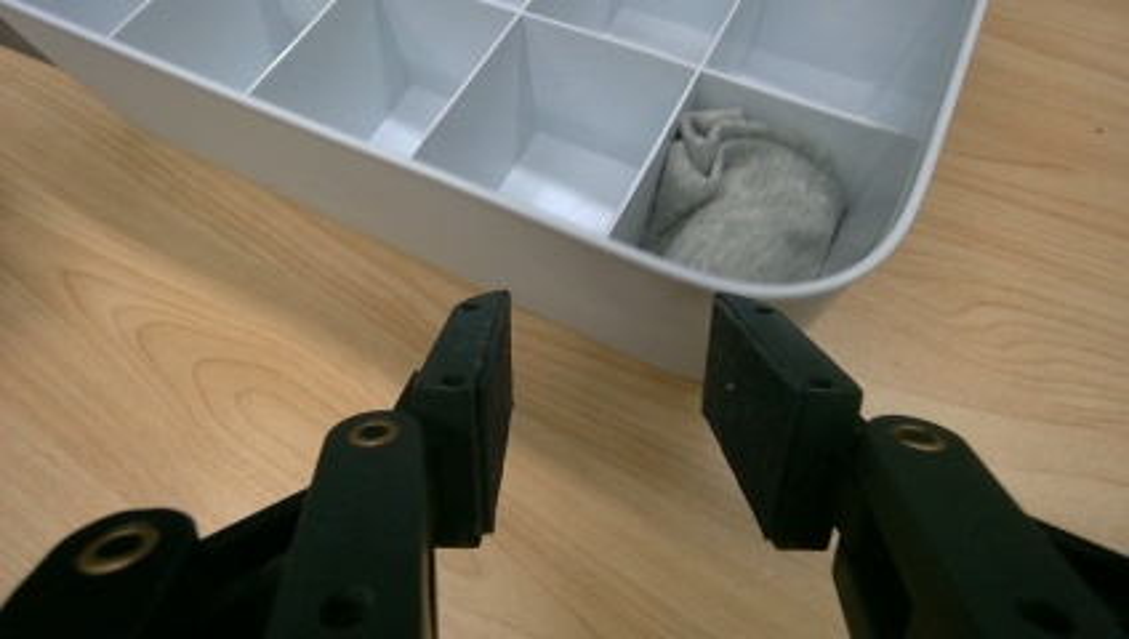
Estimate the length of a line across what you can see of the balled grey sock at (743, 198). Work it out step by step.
Physical span: about 5.8 cm
Opposite edges: (661, 171), (838, 230)
Span in pixels = sqrt((838 - 661)^2 + (230 - 171)^2) = 187 px
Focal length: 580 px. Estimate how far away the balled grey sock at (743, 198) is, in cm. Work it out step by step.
Depth = focal length * physical span / span in pixels = 580 * 5.8 / 187 = 18.0 cm
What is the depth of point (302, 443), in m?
0.19
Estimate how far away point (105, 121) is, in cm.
25.5
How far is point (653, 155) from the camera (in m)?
0.16
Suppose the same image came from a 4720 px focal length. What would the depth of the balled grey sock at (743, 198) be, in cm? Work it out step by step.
Depth = focal length * physical span / span in pixels = 4720 * 5.8 / 187 = 146.4 cm
